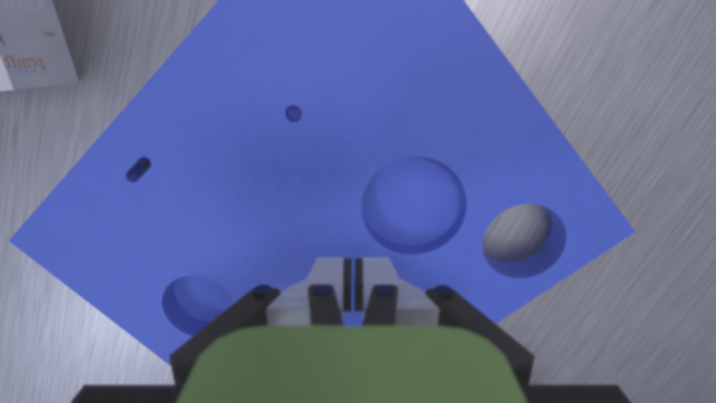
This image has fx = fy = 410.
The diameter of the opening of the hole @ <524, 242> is 32 mm.
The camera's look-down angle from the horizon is 70°.
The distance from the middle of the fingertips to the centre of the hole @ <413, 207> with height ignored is 23 mm.
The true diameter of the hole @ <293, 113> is 6 mm.
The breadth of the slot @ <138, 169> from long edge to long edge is 5 mm.
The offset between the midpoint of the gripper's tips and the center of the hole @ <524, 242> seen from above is 64 mm.
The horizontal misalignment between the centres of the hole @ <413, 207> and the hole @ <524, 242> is 45 mm.
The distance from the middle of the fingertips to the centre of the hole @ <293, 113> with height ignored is 49 mm.
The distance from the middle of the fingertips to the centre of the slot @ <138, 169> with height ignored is 84 mm.
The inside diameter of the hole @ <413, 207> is 39 mm.
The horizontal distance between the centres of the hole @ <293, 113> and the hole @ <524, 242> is 99 mm.
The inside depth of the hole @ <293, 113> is 5 mm.
